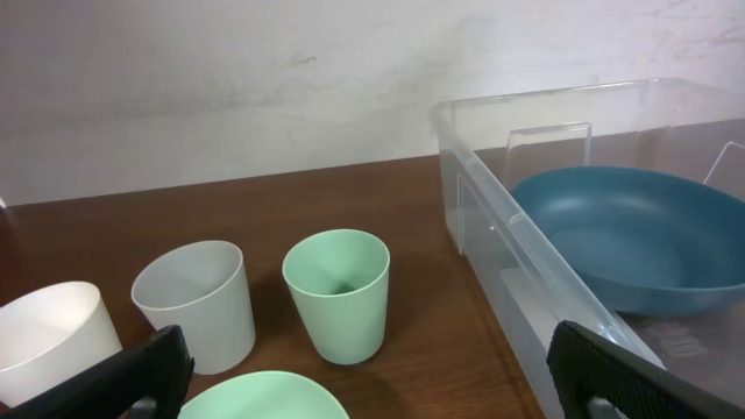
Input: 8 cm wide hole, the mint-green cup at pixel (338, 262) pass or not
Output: yes
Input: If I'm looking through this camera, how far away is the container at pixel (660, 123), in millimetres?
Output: Estimated at 414 mm.
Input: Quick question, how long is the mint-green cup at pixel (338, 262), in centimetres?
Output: Somewhere around 10.1 cm.
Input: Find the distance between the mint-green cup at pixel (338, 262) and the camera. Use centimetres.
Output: Its depth is about 31.5 cm.
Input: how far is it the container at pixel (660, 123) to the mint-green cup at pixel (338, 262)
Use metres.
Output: About 0.387 m.
